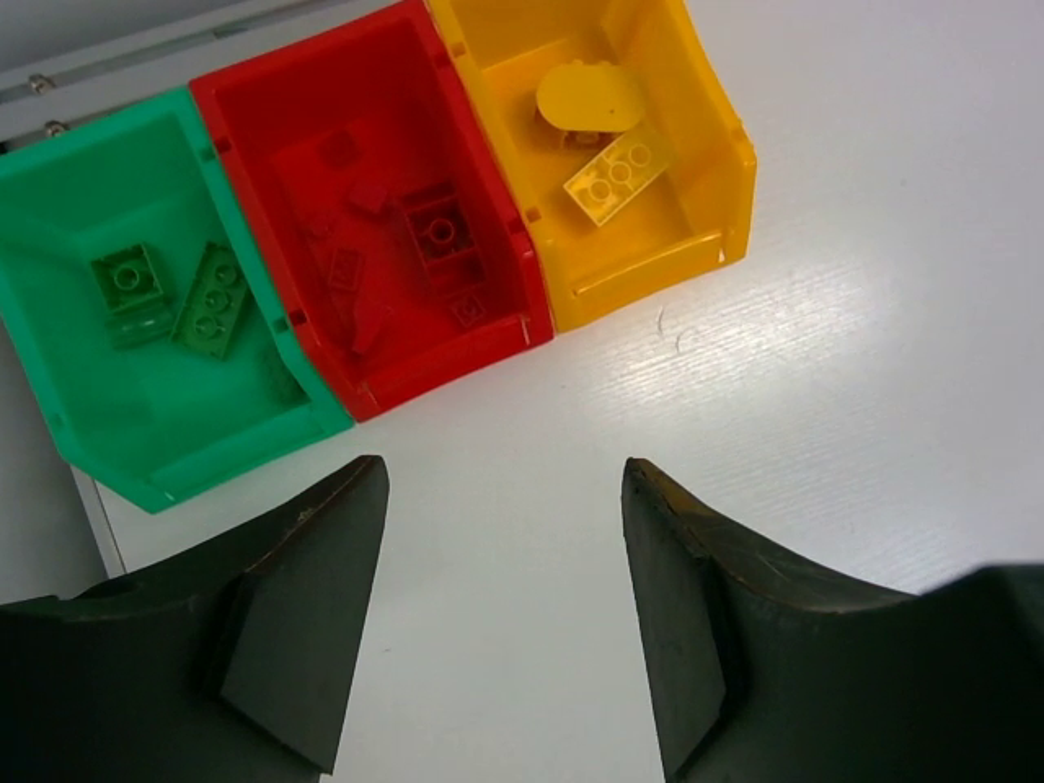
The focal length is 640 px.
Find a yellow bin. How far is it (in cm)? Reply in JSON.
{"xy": [509, 49], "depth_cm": 37.1}
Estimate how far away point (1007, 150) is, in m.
0.402
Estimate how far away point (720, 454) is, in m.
0.390
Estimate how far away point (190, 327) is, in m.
0.364
